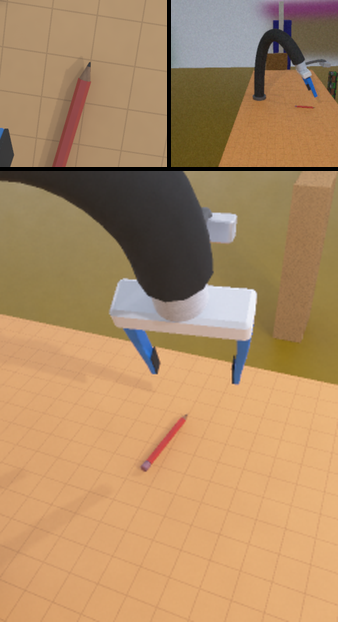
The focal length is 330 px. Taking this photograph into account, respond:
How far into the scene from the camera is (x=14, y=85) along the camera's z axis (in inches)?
10.23

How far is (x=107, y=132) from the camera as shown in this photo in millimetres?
260

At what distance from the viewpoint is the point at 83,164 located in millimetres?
266

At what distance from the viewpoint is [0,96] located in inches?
10.32

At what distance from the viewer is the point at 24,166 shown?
270 mm
